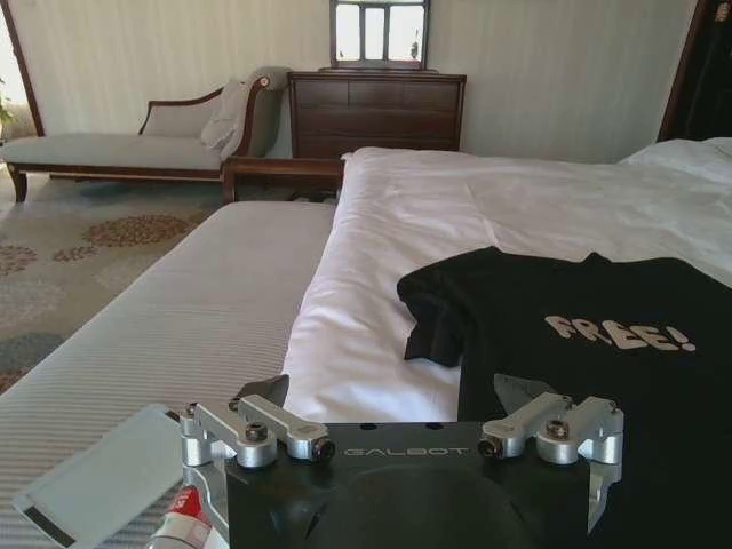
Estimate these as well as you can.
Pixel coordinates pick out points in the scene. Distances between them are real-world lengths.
<question>How far are the point at (x=334, y=153) and the point at (x=55, y=519) from each other?</question>
<answer>Roughly 2854 mm</answer>
<question>In this image, is the point at (x=334, y=153) over 1000 mm away from the camera?</question>
<answer>Yes</answer>
<question>In three-dimensional space, how far apart are the point at (x=604, y=527) and the point at (x=50, y=259)?</question>
<answer>Roughly 2648 mm</answer>
<question>camera to the point at (x=533, y=361) distance pls</question>
<answer>Roughly 473 mm</answer>
<question>Could you tell me how far apart the point at (x=570, y=103) and the point at (x=533, y=361) really are?</question>
<answer>Roughly 3473 mm</answer>
<question>What's the camera's distance to the point at (x=137, y=323)?</question>
<answer>Roughly 899 mm</answer>
<question>Order the point at (x=55, y=519) and the point at (x=604, y=527) by distance to the camera: which is closest?</question>
<answer>The point at (x=604, y=527)</answer>
